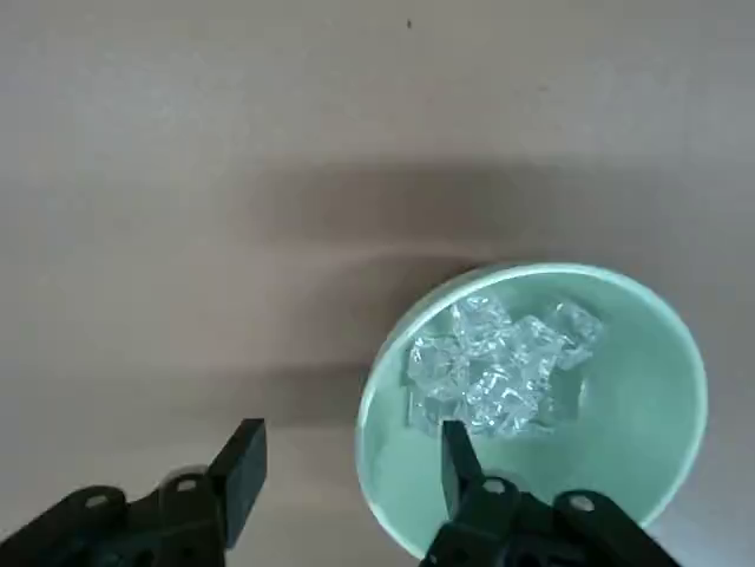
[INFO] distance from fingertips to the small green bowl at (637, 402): 105 mm
